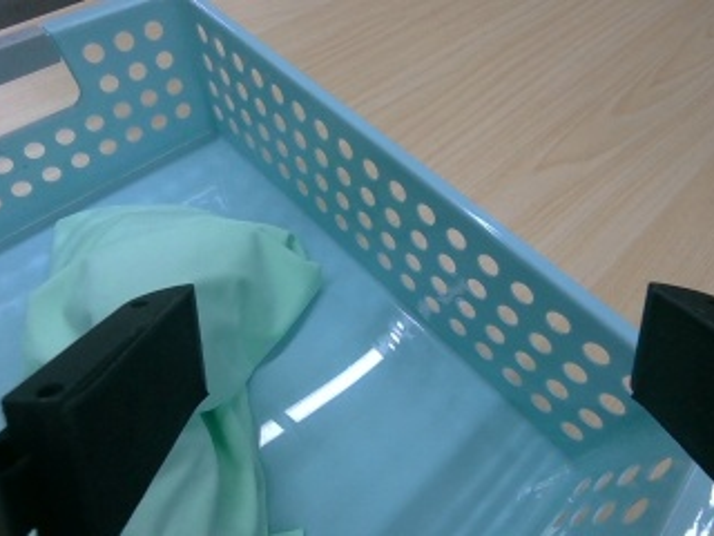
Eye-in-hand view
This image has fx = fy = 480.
Quick check: how far is the cloth @ (235,295) from point (344,117)?
a. 6.8 in b. 3.2 in
b
Estimate the distance from the camera to point (344,117).
a. 4.0 in b. 1.2 in c. 7.4 in d. 2.2 in
c
i need the depth for the cloth @ (235,295)
a. 7.4 in b. 4.5 in c. 20.2 in d. 12.2 in
a
How far is the basket wall @ (442,269) from point (137,367)?
a. 10.3 in b. 2.8 in c. 5.4 in
c
Which has the larger distance to the camera, the basket wall @ (442,269) or point (373,342)?
a. point (373,342) b. the basket wall @ (442,269)
a
For this image, determine the depth of point (137,367).
a. 5.0 in b. 2.8 in
b
need distance point (378,407) to point (697,485)
a. 2.1 in b. 4.6 in c. 1.0 in d. 0.5 in
b
how much farther is point (159,173) compared to point (697,485)
a. 6.3 in b. 3.3 in
a
